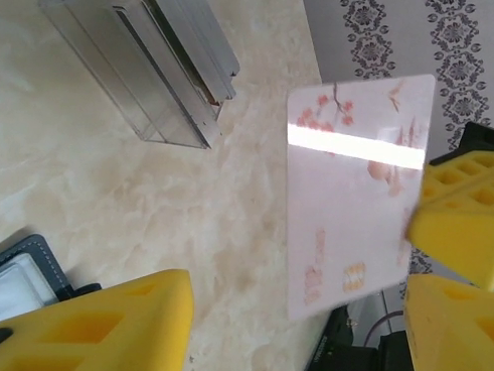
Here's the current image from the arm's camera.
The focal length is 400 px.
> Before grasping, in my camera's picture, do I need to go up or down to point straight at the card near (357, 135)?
up
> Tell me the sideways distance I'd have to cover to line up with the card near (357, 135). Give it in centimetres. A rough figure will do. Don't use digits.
right two centimetres
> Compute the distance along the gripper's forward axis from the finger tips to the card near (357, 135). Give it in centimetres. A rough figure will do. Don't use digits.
four centimetres
